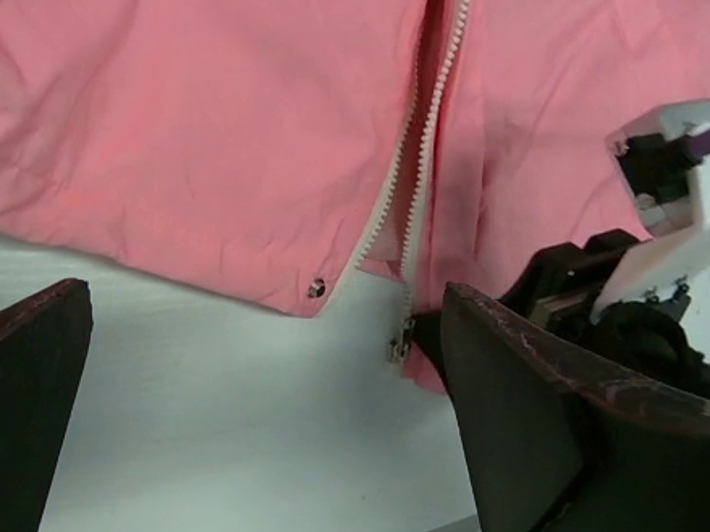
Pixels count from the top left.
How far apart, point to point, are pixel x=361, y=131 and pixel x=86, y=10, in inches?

approx. 5.0 inches

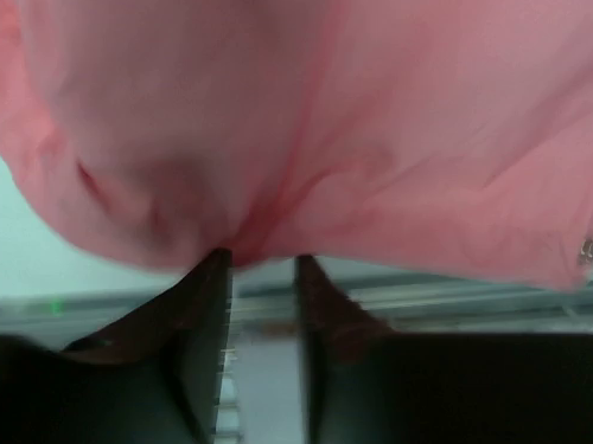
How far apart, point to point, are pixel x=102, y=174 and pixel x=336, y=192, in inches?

approx. 3.2 inches

